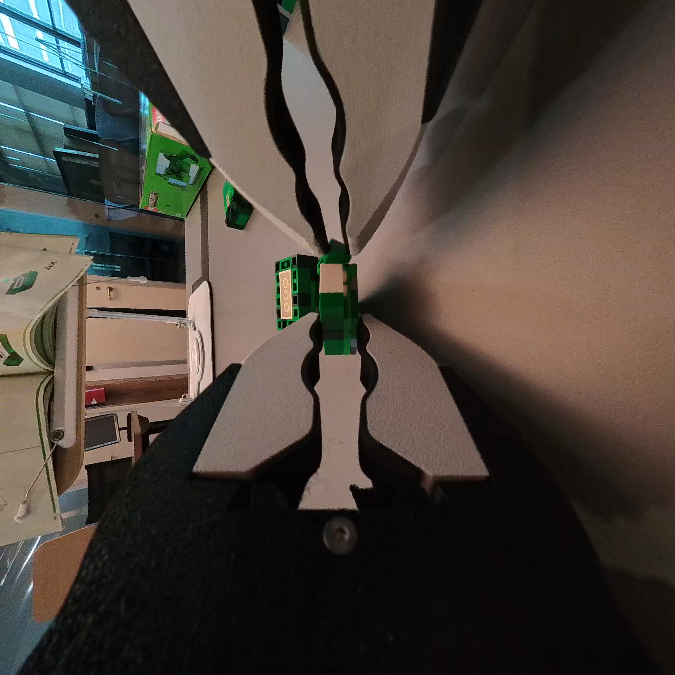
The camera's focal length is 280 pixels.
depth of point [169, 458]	6.5 centimetres.
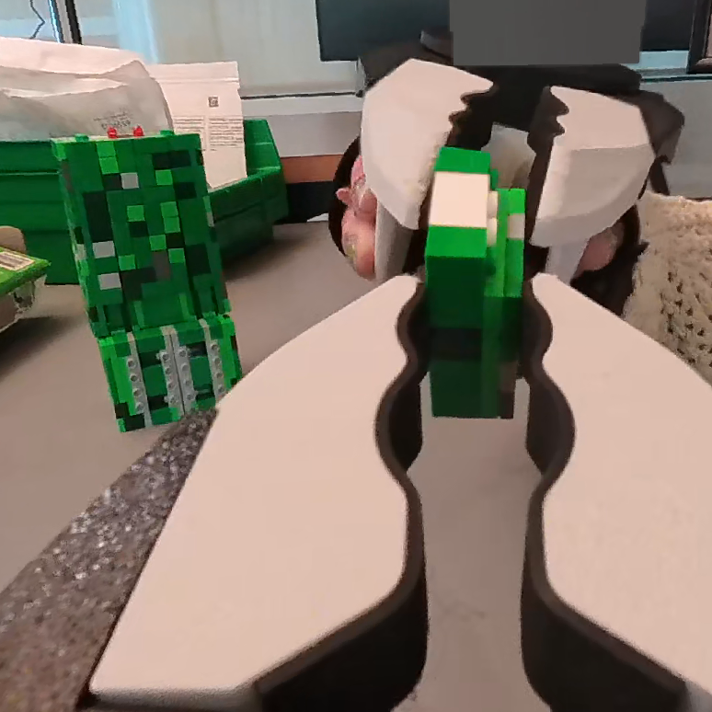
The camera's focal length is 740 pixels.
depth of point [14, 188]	69.2 centimetres.
